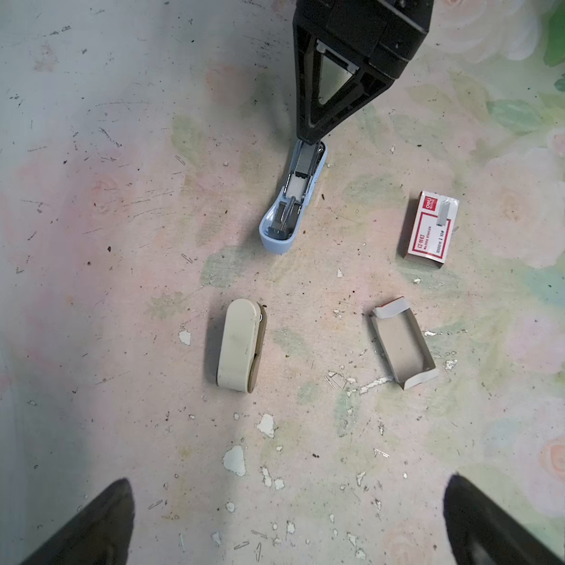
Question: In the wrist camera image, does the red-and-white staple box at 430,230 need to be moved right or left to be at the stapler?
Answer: left

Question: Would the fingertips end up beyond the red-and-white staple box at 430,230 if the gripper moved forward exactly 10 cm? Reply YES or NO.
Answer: NO

